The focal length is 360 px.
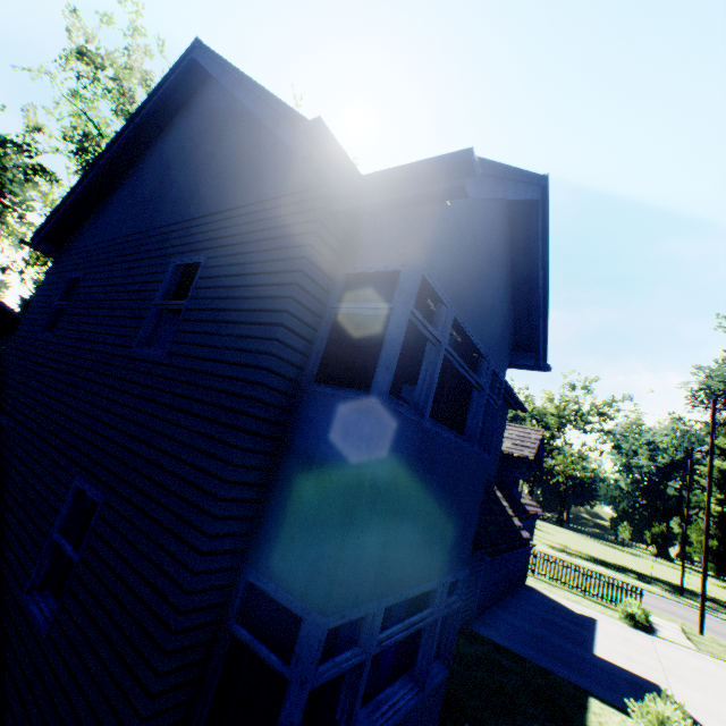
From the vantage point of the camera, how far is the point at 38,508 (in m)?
5.45

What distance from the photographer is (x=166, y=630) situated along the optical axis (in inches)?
129

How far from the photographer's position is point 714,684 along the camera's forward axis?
38.1 ft

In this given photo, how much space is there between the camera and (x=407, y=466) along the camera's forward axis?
409 centimetres

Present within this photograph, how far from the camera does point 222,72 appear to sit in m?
6.30

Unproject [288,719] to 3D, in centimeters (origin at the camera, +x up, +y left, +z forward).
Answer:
(-291, 61, 296)

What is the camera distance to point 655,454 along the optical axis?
7325 cm

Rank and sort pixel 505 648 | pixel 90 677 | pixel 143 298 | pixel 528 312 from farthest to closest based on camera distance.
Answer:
pixel 505 648
pixel 528 312
pixel 143 298
pixel 90 677

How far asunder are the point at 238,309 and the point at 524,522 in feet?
55.8

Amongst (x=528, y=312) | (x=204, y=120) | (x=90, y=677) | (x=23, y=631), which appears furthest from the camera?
(x=204, y=120)

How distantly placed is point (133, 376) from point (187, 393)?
1532 millimetres

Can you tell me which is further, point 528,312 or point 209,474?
point 528,312

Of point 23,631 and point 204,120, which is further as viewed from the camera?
point 204,120

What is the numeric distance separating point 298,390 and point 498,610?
13322 millimetres

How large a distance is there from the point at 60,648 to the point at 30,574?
4.93 feet

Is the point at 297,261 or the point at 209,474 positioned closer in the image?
the point at 209,474

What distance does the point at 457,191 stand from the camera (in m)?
3.42

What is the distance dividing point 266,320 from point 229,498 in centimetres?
189

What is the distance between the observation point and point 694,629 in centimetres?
1848

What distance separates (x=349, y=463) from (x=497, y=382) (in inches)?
181

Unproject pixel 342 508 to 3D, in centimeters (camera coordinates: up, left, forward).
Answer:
(-136, 20, 338)

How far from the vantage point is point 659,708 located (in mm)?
7500

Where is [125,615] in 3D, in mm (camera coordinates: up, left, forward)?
(-2525, 2377, 3631)
